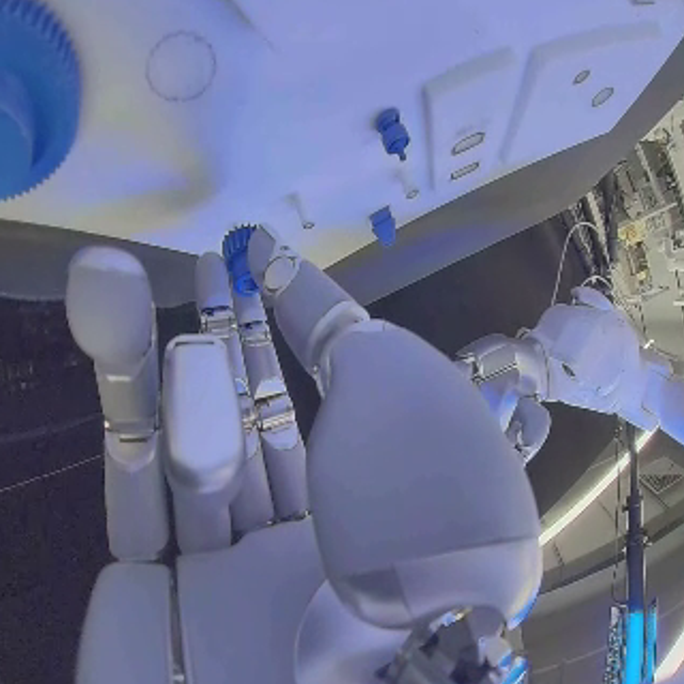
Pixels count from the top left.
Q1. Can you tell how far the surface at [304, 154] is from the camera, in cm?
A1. Roughly 13.8cm.

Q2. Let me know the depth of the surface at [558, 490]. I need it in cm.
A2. Close to 111.2cm.

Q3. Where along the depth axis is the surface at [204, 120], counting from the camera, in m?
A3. I'd estimate 0.092m.

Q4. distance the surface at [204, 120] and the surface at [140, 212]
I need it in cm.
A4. It comes to 5.7cm.

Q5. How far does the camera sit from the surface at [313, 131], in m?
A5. Close to 0.124m.

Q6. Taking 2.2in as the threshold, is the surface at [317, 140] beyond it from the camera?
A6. yep

